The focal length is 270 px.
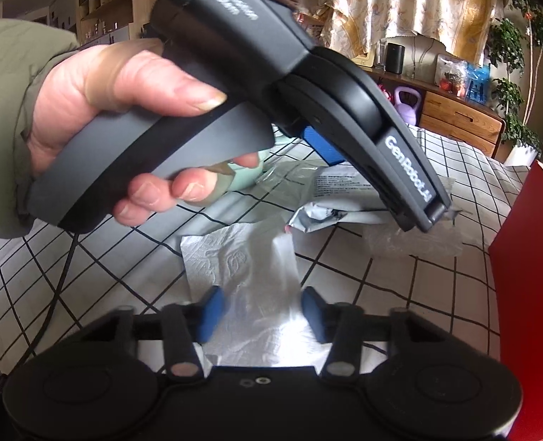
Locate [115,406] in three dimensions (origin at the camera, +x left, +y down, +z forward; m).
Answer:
(0.035, 0.041, 0.040)

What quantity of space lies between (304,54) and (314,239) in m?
0.148

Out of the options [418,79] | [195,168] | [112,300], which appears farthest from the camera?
[418,79]

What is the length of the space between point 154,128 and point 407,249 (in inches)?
7.92

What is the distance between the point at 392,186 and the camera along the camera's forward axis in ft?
0.327

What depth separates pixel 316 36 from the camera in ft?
4.888

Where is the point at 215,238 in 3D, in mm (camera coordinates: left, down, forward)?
(43, 14, 201)

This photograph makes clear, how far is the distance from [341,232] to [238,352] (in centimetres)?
13.0

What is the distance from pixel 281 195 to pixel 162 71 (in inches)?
7.39

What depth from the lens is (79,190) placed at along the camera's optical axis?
9.2 centimetres

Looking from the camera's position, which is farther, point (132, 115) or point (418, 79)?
point (418, 79)

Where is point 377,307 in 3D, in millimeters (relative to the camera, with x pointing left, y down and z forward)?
(-72, 58, 161)

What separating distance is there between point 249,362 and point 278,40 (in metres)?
0.149

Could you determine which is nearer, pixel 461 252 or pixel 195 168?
pixel 195 168

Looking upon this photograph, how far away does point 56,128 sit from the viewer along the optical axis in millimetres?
80

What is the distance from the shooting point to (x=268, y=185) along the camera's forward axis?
10.52 inches

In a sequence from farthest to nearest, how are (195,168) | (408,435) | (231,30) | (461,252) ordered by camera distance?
1. (461,252)
2. (195,168)
3. (231,30)
4. (408,435)

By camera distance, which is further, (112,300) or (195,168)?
(112,300)

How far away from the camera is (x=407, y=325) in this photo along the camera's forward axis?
0.081 m

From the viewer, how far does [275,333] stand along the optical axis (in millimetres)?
135

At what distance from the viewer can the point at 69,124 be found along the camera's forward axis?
0.081 meters

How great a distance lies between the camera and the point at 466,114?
105.6 cm
